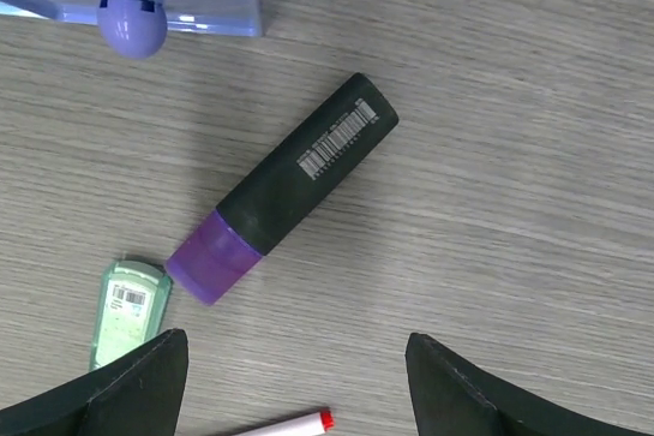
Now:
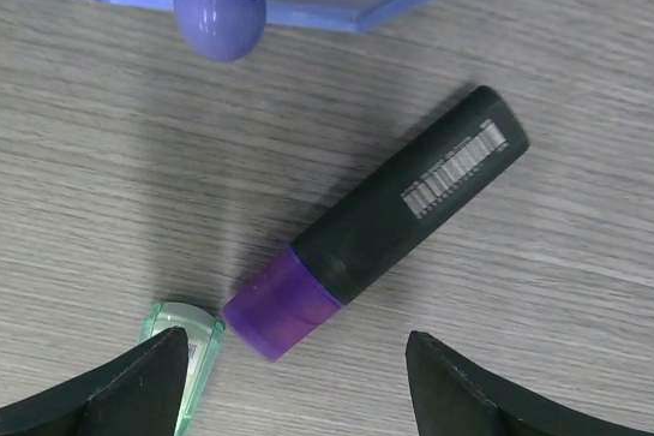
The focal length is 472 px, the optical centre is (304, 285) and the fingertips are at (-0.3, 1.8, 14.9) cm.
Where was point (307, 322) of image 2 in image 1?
[235, 272]
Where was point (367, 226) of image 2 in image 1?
[273, 188]
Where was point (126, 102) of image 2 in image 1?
[82, 98]
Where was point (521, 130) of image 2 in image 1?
[389, 106]
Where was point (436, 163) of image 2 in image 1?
[322, 135]
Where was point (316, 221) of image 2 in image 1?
[234, 188]
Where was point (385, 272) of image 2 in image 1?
[294, 228]
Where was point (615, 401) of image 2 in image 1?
[511, 340]
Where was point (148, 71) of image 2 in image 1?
[98, 73]
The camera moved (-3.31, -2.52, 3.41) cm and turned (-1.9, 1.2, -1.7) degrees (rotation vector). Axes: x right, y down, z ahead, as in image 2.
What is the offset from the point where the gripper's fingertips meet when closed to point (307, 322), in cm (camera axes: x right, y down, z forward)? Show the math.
Match in image 1: (235, 272)
Lens distortion: small
Corrected for the turn = (235, 272) rotated by (1.9, -1.2, 1.7) degrees = (225, 254)
Parallax in x = 225 - 307 = -82 px
Pixels from centre = 225 - 304 = -79 px
Depth = (focal length · move right - pixels from centre · move ahead) / parallax = (472 · (-3.31) - (-79) · 3.41) / (-82) = (-1562.32 - (-269.39)) / (-82) = -1292.93 / (-82) = 15.8 cm
Right of the camera = (x - centre x) · depth / focal length = (307 - 304) · 15.8 / 472 = 0.1 cm
Down from the camera = (y - centre y) · depth / focal length = (322 - 285) · 15.8 / 472 = 1.2 cm
Offset = (right, down, depth) - fingertips = (0.1, 1.2, 15.8) - (-0.3, 1.8, 14.9) = (0.4, -0.6, 0.9) cm
Between the fingers? maybe
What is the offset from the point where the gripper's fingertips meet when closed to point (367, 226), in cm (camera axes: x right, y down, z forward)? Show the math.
Match in image 1: (273, 188)
Lens distortion: small
Corrected for the turn = (273, 188) rotated by (1.9, -1.2, 1.7) degrees = (266, 170)
Parallax in x = 266 - 367 = -101 px
Pixels from centre = 266 - 304 = -38 px
Depth = (focal length · move right - pixels from centre · move ahead) / parallax = (472 · (-3.31) - (-38) · 3.41) / (-101) = (-1562.32 - (-129.58)) / (-101) = -1432.74 / (-101) = 14.2 cm
Right of the camera = (x - centre x) · depth / focal length = (367 - 304) · 14.2 / 472 = 1.9 cm
Down from the camera = (y - centre y) · depth / focal length = (226 - 285) · 14.2 / 472 = -1.8 cm
Offset = (right, down, depth) - fingertips = (1.9, -1.8, 14.2) - (-0.3, 1.8, 14.9) = (2.2, -3.6, -0.7) cm
Between the fingers? no
